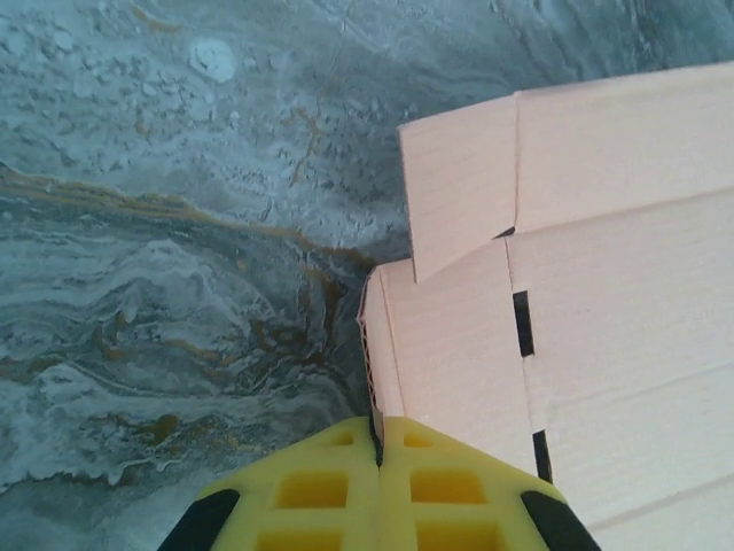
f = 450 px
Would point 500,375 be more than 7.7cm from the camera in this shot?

Yes.

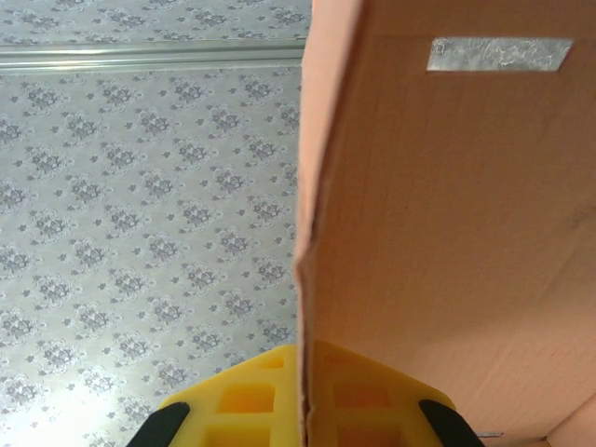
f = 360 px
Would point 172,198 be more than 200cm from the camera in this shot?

No.

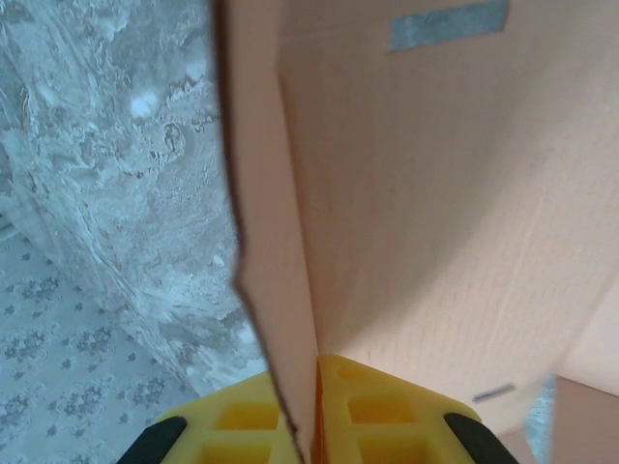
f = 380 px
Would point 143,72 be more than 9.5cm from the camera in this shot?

Yes.

